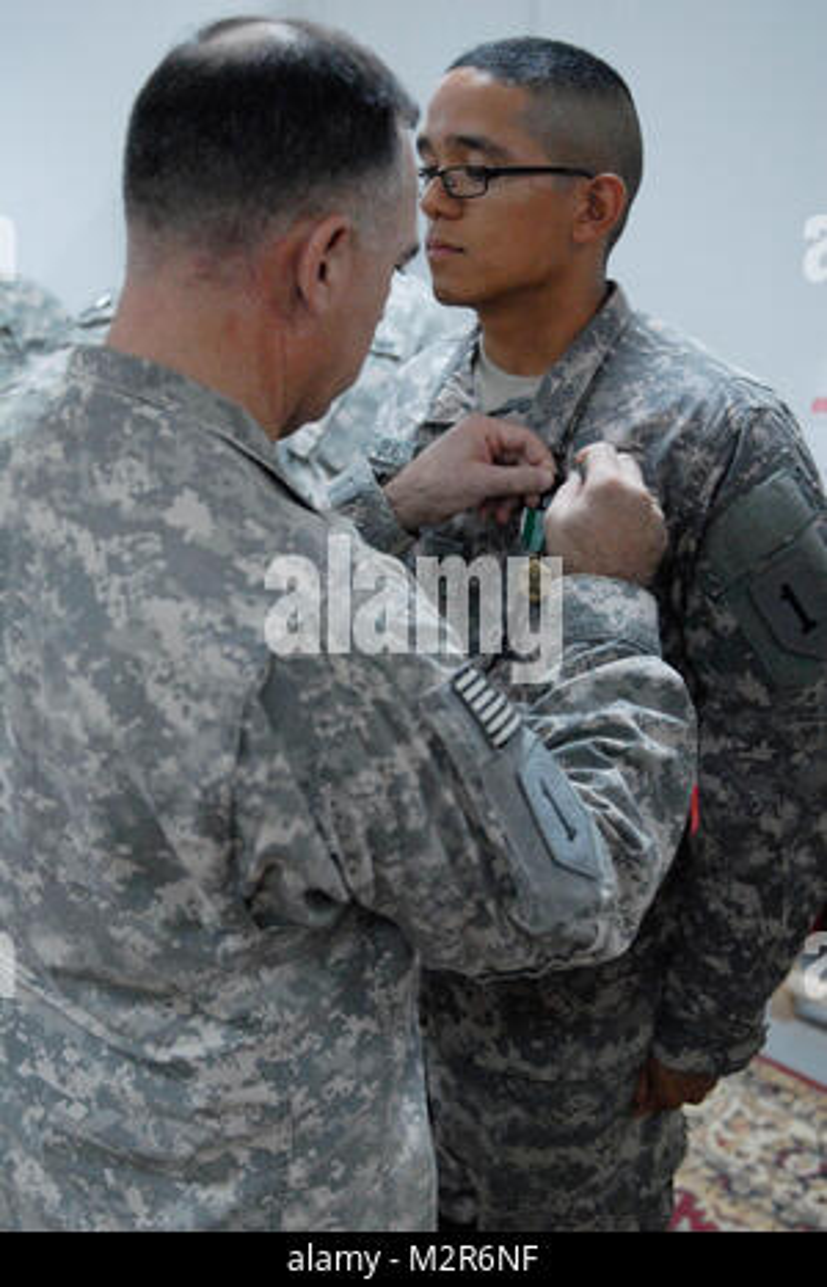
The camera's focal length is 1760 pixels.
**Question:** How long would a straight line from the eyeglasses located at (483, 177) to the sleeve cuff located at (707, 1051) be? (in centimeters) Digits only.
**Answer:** 77.1

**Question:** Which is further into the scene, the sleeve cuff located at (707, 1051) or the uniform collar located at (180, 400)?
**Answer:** sleeve cuff

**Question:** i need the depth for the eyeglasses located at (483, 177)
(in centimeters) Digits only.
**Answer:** 147.4

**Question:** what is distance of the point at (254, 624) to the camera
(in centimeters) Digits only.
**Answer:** 105.3

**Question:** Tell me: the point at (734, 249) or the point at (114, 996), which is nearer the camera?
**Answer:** point at (114, 996)

